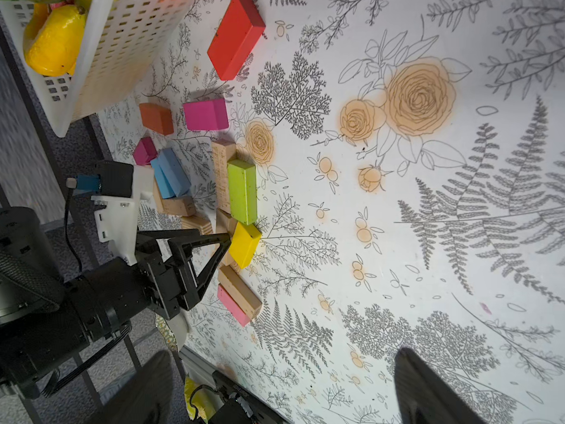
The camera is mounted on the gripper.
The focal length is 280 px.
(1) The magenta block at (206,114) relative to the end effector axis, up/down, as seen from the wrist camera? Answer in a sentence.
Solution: The gripper's vertical error to the magenta block at (206,114), expressed in its own frame, is 3.9 centimeters up.
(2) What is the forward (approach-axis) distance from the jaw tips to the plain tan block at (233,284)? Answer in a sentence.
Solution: The approach depth from the fingertips to the plain tan block at (233,284) is about 22.6 centimeters.
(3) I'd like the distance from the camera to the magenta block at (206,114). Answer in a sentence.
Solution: The photo places the magenta block at (206,114) at a depth of 28.9 centimeters.
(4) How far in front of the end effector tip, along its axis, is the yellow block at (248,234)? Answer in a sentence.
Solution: The yellow block at (248,234) lies ahead of the gripper tips, along the gripper axis, by 20.1 centimeters.
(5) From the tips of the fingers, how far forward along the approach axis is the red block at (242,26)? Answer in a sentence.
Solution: Counting only the direction the gripper points, the red block at (242,26) is ahead of the jaw tips by 19.4 centimeters.
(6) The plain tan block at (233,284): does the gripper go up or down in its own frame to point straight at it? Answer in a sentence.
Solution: For pointing at the plain tan block at (233,284), the required vertical shift in the gripper's own frame is down.
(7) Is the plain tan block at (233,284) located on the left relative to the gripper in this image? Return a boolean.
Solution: True
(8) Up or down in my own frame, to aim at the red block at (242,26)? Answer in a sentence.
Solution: Going by the hand-eye camera, the hand must shift toward the red block at (242,26) up.
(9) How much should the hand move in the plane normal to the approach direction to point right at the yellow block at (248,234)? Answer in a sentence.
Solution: The in-plane displacement from the gripper axis to the yellow block at (248,234) amounts to 3.8 centimeters left and 7.7 centimeters down.
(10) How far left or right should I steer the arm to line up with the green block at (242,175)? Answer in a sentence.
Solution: The lateral move that lines the hand up with the green block at (242,175) is 4.1 centimeters left.
